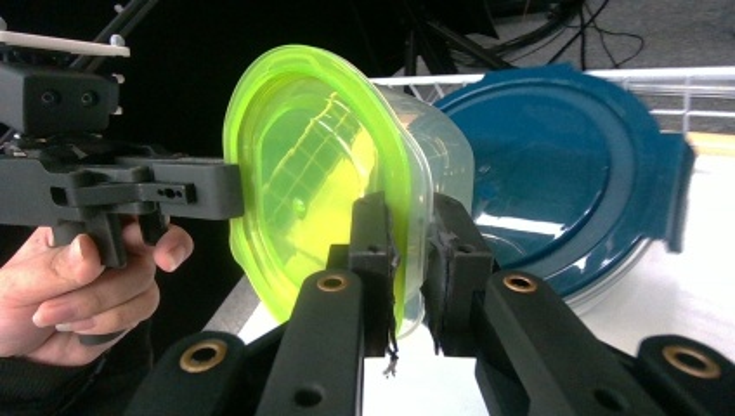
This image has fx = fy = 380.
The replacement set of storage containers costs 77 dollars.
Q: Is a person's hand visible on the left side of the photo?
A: Yes, a person's hand is visible on the left side.
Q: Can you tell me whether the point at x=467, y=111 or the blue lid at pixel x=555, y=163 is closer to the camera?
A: the blue lid at pixel x=555, y=163
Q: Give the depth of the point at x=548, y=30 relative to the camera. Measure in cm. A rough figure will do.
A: approx. 153 cm
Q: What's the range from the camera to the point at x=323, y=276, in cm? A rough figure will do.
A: approx. 7 cm
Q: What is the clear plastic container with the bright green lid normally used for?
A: Storing food
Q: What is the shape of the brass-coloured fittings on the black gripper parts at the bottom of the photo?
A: The brass-coloured fittings are ring-shaped.
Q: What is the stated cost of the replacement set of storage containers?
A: The stated cost of the replacement set is 77 dollars.
